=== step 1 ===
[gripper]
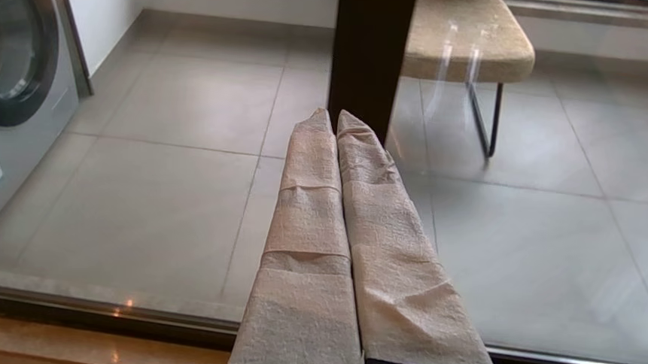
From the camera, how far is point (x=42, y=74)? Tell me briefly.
It's about 1.25 m away.
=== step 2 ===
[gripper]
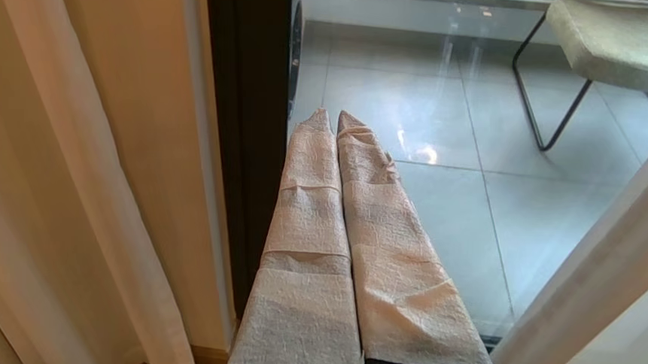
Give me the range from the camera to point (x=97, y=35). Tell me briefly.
Estimated at 0.50 m.
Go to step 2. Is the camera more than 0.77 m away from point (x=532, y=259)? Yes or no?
Yes
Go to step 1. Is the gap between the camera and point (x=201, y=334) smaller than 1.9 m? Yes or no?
Yes
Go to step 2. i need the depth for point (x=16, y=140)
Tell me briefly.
About 0.60 m.
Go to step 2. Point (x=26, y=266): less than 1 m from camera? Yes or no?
Yes
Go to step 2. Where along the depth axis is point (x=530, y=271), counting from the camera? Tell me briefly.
Point (x=530, y=271) sits about 1.25 m away.
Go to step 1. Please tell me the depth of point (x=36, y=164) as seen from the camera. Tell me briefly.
It's about 1.32 m away.
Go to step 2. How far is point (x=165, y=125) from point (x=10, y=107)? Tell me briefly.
~0.18 m
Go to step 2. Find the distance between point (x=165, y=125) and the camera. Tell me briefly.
Its depth is about 0.60 m.
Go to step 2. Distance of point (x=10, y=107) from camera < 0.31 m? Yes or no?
No
